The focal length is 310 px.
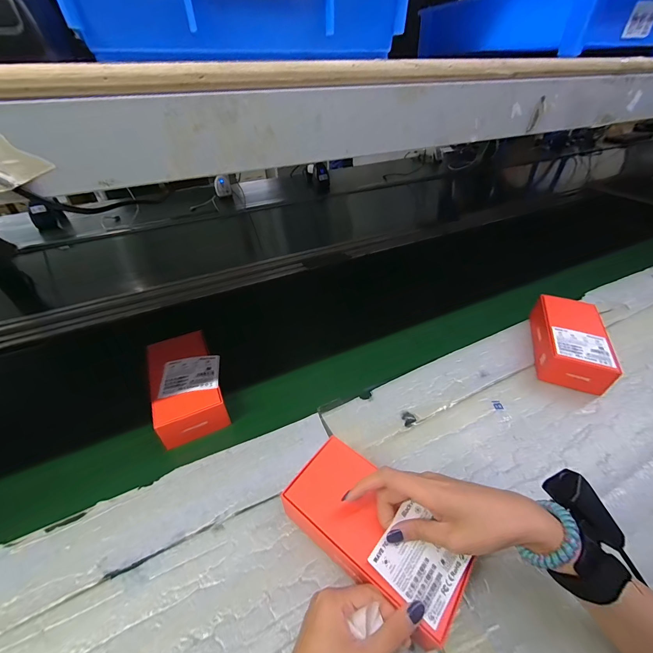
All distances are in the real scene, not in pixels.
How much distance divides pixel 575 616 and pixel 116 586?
455 millimetres

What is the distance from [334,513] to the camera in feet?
1.032

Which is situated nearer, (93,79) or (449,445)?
(93,79)

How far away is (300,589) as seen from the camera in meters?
0.312

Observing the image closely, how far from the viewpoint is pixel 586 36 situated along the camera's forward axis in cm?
33.0

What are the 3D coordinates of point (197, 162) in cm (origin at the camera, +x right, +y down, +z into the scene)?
(-9.3, -11.7, 22.0)

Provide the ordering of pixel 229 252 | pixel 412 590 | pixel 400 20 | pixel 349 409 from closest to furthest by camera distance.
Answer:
pixel 400 20 → pixel 412 590 → pixel 349 409 → pixel 229 252

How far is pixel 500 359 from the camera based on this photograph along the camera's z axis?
1.816 feet

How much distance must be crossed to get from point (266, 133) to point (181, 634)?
44.4cm

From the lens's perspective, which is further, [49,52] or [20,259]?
[20,259]

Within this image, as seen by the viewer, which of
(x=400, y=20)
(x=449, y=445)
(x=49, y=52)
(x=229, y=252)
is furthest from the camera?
(x=229, y=252)

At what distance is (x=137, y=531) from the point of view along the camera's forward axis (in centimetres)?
34.9

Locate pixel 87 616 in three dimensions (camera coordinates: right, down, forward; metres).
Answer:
(-0.230, 0.279, 0.295)

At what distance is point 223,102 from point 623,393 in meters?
0.672

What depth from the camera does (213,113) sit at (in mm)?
208

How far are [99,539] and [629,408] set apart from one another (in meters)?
0.745

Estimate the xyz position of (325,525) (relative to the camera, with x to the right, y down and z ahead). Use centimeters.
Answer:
(-0.1, 19.9, 30.7)

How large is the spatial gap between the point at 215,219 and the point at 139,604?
47.34 inches

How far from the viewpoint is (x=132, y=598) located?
0.306 m

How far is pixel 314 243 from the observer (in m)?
1.526

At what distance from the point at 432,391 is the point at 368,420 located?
0.121m

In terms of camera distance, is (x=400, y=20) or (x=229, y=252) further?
(x=229, y=252)

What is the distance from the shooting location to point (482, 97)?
288mm
